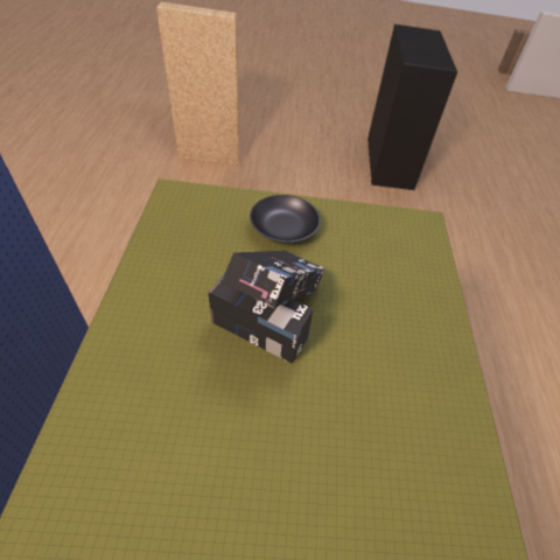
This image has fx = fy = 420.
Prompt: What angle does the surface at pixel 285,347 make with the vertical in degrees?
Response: 0 deg

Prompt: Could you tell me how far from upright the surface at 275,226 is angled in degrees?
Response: 90 deg

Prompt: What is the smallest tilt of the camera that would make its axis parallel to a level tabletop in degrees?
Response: 50 deg

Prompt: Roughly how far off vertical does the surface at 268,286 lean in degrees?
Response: 40 deg

